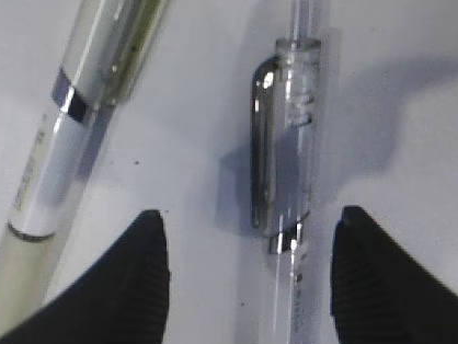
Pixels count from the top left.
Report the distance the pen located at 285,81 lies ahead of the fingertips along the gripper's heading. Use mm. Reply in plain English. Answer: Counting only the direction the gripper points, the pen located at 285,81 is ahead of the jaw tips by 15 mm.
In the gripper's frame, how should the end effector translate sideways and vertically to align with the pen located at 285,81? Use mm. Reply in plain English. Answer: The sideways and vertical offset from the gripper's axis to the pen located at 285,81 is 9 mm right and 28 mm up.
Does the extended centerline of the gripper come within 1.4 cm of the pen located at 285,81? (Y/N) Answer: N
